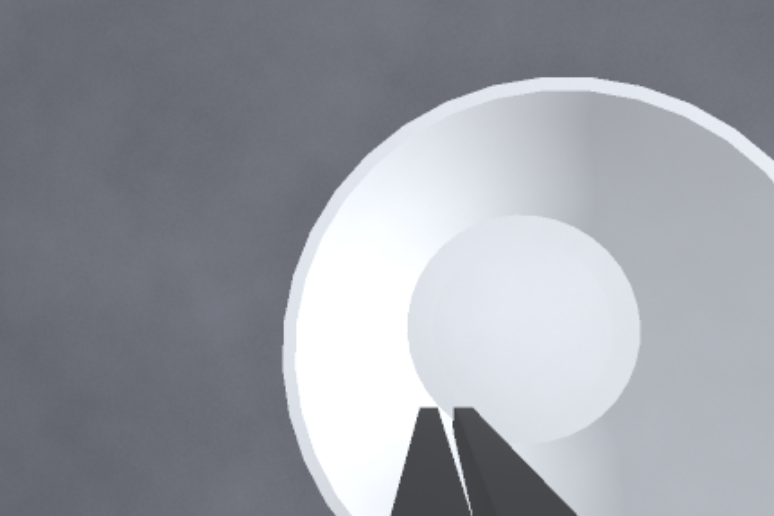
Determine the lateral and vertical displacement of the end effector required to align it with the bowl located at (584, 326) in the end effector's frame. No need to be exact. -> The alignment correction needed for the bowl in the gripper's frame is 4 centimeters right and 2 centimeters up.
